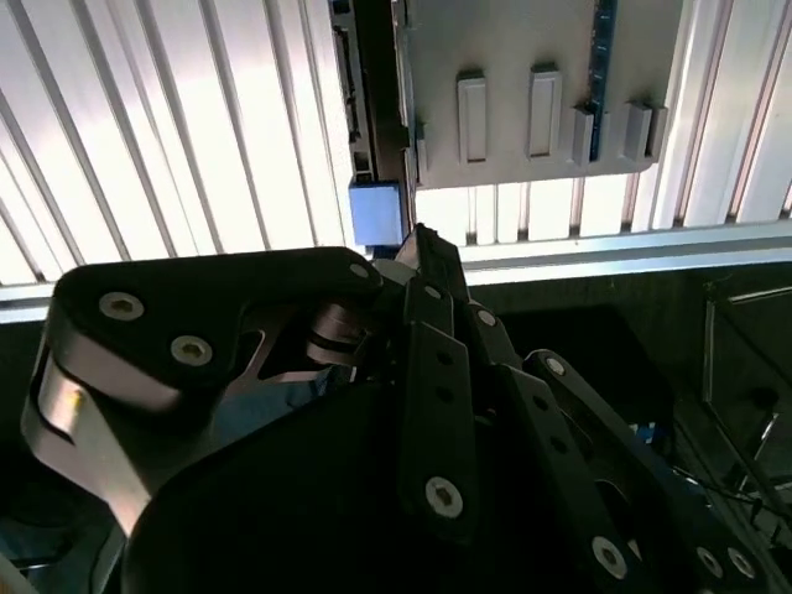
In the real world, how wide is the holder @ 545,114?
1.9 centimetres.
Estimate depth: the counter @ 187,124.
33.8 centimetres.
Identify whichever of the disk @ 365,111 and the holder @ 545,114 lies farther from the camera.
The holder.
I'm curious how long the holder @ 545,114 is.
5.5 centimetres.
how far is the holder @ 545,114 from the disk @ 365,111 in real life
17.7 centimetres.
